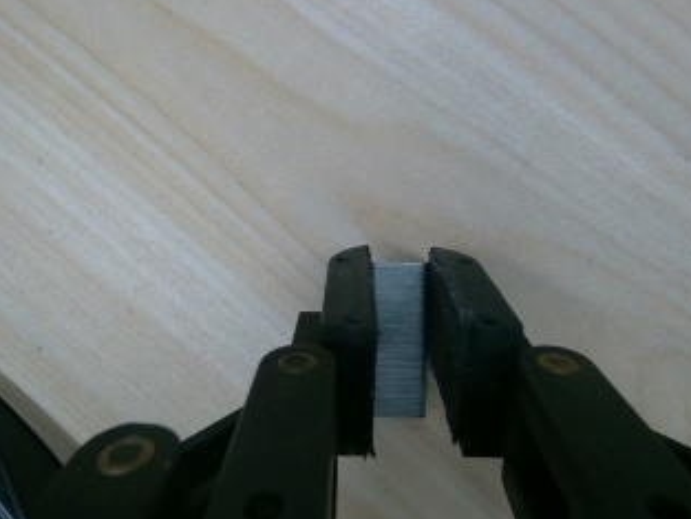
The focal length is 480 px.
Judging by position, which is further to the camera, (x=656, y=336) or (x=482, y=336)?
(x=656, y=336)

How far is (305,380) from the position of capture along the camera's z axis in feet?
0.219

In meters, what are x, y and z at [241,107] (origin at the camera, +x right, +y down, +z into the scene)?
(-0.025, -0.037, 0.118)

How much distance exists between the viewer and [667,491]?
0.047 m

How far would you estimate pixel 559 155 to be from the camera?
111mm

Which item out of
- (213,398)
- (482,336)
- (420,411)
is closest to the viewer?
(482,336)

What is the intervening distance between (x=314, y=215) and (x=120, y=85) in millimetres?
60

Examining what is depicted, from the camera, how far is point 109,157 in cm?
12.2

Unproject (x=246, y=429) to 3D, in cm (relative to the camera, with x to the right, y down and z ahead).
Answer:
(-1.2, 2.0, 5.8)

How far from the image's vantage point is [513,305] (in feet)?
0.368

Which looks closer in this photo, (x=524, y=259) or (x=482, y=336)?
(x=482, y=336)

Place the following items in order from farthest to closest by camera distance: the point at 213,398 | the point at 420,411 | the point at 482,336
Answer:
the point at 213,398, the point at 420,411, the point at 482,336

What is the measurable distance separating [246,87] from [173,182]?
3.0cm

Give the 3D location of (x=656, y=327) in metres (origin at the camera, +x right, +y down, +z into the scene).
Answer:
(0.072, 0.016, 0.109)

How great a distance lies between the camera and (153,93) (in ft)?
0.396

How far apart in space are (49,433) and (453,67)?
0.447ft

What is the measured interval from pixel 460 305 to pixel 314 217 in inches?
2.04

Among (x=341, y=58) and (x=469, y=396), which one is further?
(x=341, y=58)

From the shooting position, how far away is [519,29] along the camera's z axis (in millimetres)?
111

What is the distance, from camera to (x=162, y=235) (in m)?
0.121

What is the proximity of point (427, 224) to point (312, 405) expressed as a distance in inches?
2.50

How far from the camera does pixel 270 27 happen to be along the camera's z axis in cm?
11.7
